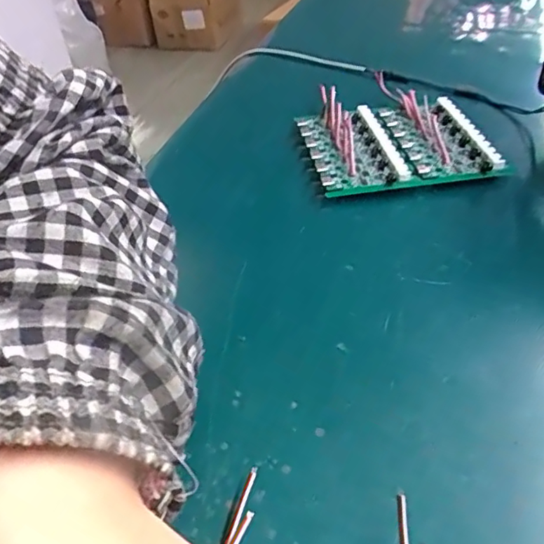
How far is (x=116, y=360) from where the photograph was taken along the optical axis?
169 mm

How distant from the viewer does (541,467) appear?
0.212 metres

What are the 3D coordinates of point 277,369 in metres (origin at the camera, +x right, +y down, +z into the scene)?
(0.003, 0.046, 0.256)

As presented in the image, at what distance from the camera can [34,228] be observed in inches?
7.77

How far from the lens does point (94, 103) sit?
0.275 meters

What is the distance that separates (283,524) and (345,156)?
253mm

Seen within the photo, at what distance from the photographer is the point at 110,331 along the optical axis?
16.6 centimetres

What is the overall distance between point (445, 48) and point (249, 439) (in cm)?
50.9

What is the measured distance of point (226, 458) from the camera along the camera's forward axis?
222 millimetres

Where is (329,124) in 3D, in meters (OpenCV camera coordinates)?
(0.043, -0.112, 0.413)

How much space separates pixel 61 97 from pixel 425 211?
21.9 centimetres

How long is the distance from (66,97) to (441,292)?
21.1cm

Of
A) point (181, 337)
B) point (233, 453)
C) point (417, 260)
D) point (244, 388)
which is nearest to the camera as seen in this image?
point (181, 337)

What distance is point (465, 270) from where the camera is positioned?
0.305m

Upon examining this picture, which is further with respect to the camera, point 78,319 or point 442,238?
point 442,238

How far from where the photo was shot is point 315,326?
0.275 metres

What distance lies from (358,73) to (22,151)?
349 millimetres

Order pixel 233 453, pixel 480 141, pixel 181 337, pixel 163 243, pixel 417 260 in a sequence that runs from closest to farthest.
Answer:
pixel 181 337 → pixel 233 453 → pixel 163 243 → pixel 417 260 → pixel 480 141

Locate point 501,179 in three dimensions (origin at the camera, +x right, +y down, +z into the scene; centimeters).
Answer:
(15.1, -6.1, 35.8)

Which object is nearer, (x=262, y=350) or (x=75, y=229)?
(x=75, y=229)

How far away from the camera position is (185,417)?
186mm

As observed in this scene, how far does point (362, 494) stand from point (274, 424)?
46 mm

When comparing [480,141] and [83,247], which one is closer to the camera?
[83,247]
